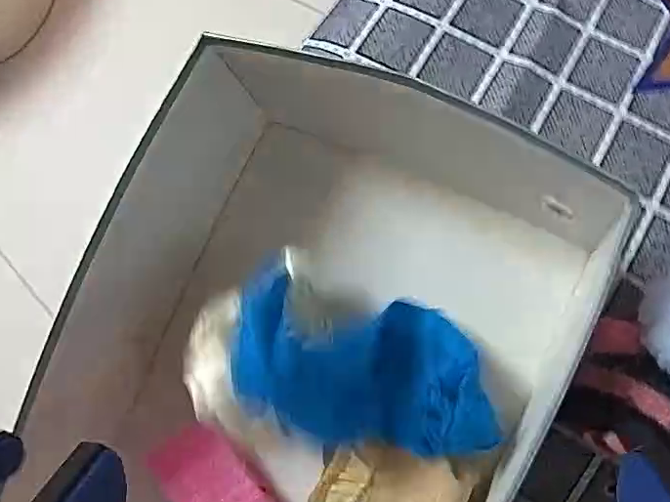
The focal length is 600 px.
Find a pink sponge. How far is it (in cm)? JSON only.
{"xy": [204, 474], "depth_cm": 30.0}
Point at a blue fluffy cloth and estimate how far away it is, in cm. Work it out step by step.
Pixel: (394, 377)
Edges: (235, 334), (493, 412)
Span in pixels = sqrt((493 - 235)**2 + (412 - 334)**2) = 270 px
Actual span ~ 12.3 cm
Depth = focal length * actual span / span in pixels = 600 * 12.3 / 270 = 27.3 cm
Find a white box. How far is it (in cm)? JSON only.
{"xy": [404, 192], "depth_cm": 32.9}
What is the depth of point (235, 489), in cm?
29.7
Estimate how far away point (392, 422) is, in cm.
27.3
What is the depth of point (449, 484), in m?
0.262
